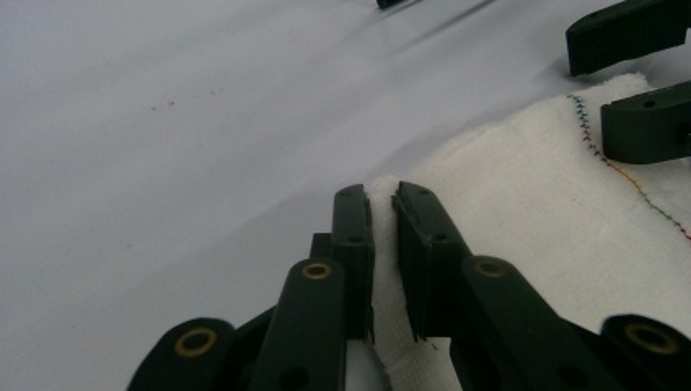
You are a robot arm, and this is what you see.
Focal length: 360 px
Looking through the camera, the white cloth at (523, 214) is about 99 millimetres away.
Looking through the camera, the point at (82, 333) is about 93 millimetres away.
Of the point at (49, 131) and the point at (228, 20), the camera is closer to the point at (49, 131).
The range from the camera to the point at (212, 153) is 122 millimetres.
